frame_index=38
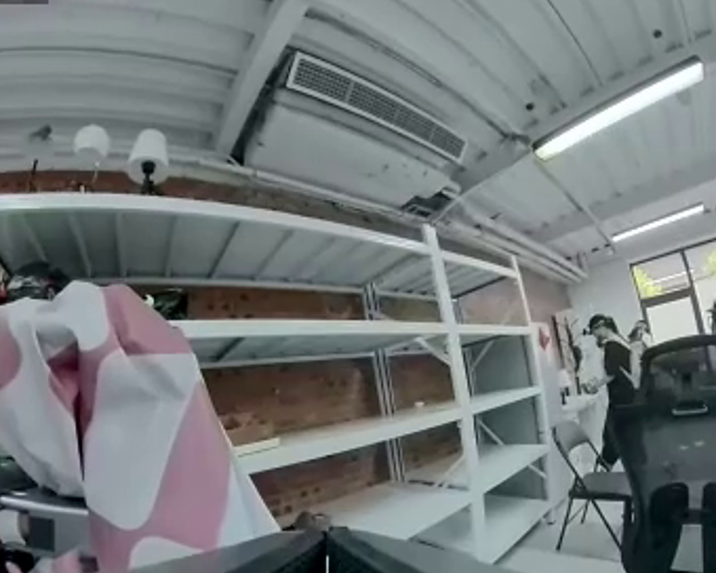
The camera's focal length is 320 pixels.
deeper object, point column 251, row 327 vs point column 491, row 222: Point column 491, row 222
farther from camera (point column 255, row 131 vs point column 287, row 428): Point column 255, row 131
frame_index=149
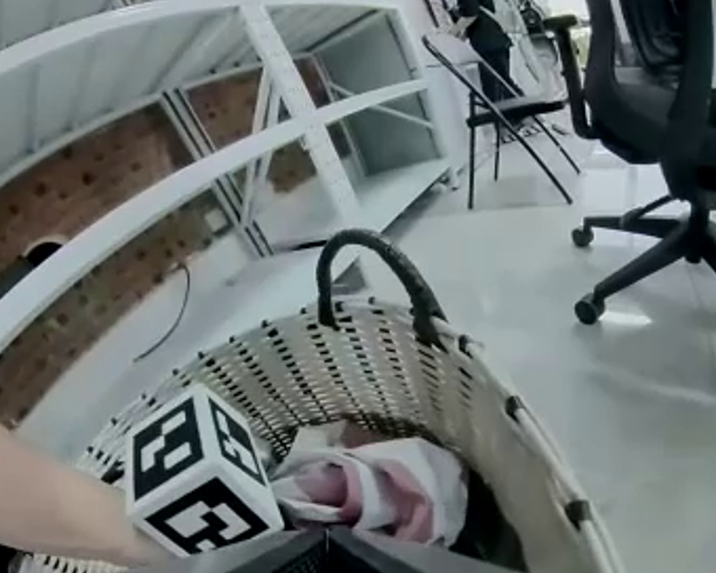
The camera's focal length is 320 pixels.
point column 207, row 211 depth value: 1.4 metres
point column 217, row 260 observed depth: 1.4 metres
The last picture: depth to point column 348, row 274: 1.2 metres
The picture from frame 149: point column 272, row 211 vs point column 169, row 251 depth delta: 0.4 metres
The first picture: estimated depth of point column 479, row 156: 2.7 metres
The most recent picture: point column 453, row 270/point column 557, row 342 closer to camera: Point column 557, row 342
